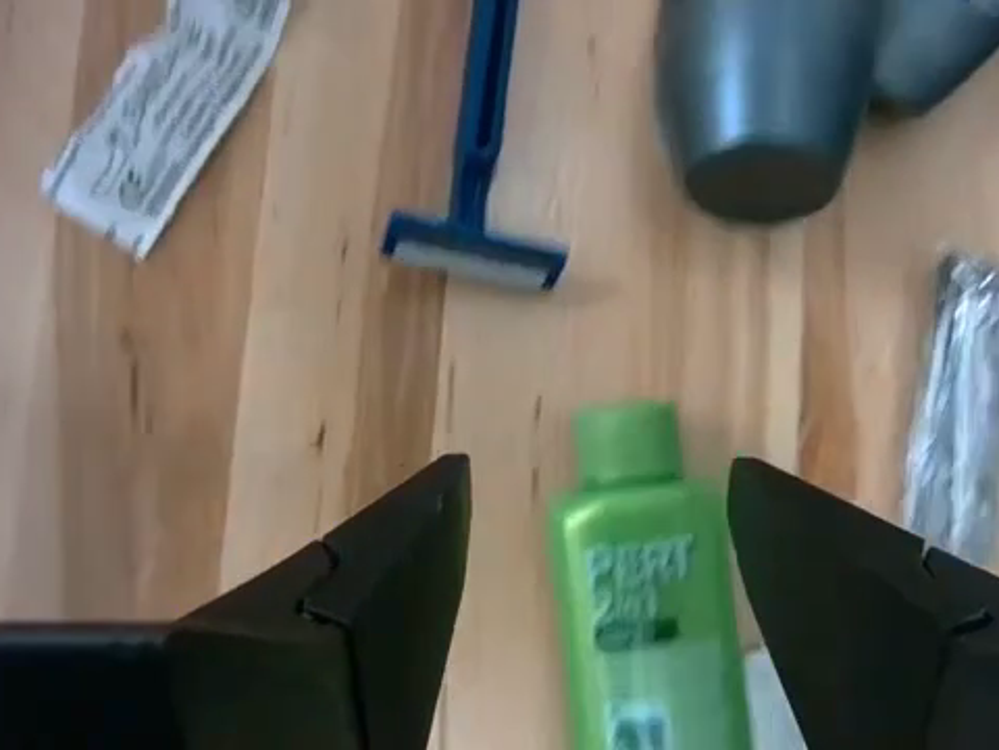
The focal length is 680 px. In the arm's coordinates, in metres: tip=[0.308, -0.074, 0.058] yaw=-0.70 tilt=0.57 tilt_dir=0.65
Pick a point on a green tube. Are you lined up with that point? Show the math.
Green tube: pixel (646, 573)
Spot straight below the gripper: (578, 502)
Gap right in the picture ≈ 0.013 m
Gap up in the picture ≈ -0.014 m
Picture right, in the arm's axes = (cos(yaw), sin(yaw)) = (cos(-0.70), sin(-0.70)) = (0.765, -0.644)
Picture up, in the arm's axes = (-sin(yaw), cos(yaw)) = (0.644, 0.765)
Move = gap right · picture right + gap up · picture up = 0.013 · (0.765, -0.644) + (-0.014) · (0.644, 0.765) = (0.001, -0.019) m
Goal = tip + move = (0.308, -0.074) + (0.001, -0.019) = (0.309, -0.093) m
Distance to move = √(0.001² + (-0.019)²) = 0.019 m
Lined up (within 0.02 m)? 0.019 < 0.02, so yes
